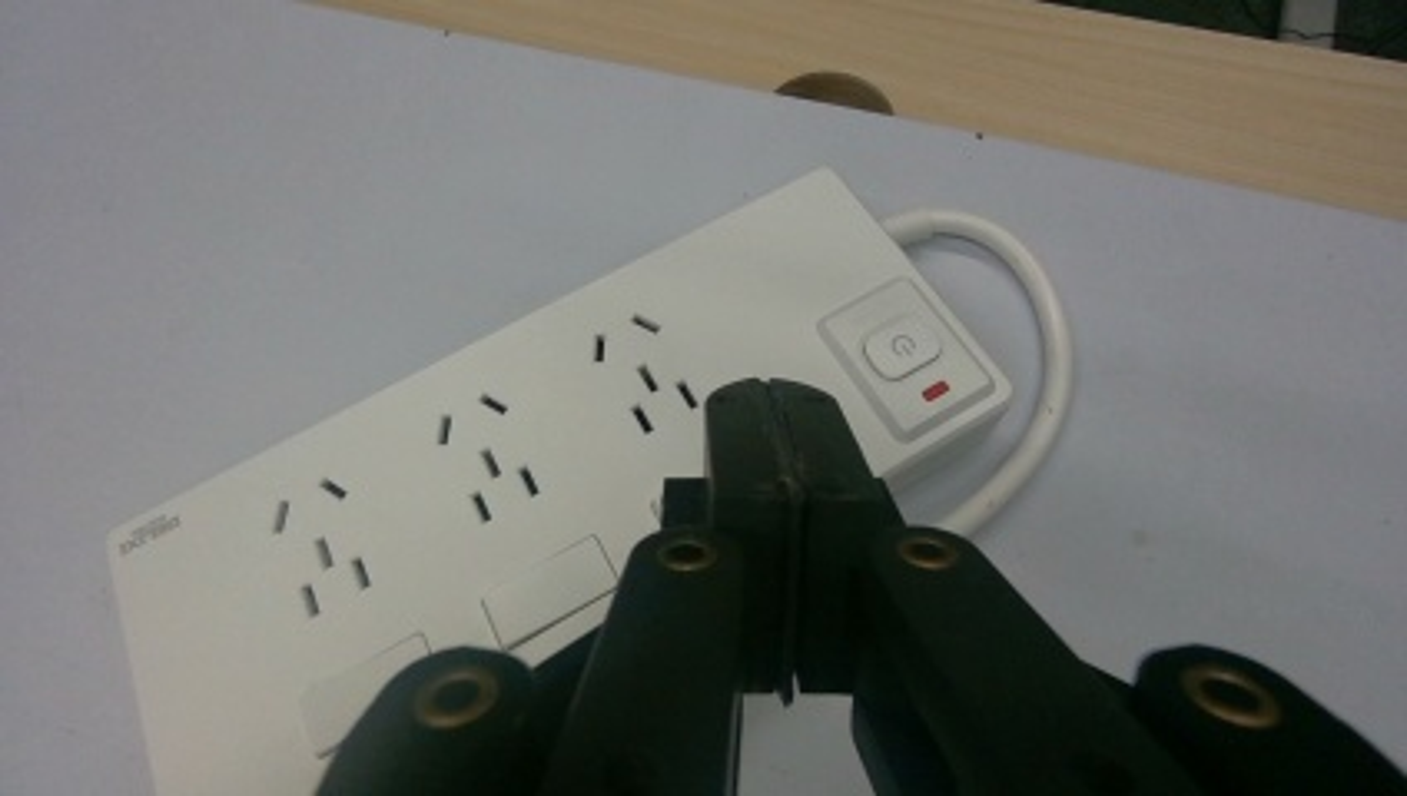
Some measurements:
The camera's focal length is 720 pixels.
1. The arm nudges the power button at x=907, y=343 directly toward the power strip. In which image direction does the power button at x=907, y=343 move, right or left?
left
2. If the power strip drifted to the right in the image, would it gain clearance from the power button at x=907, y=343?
no
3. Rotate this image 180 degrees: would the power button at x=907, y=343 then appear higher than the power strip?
no
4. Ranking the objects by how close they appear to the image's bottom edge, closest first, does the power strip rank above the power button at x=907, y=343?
yes
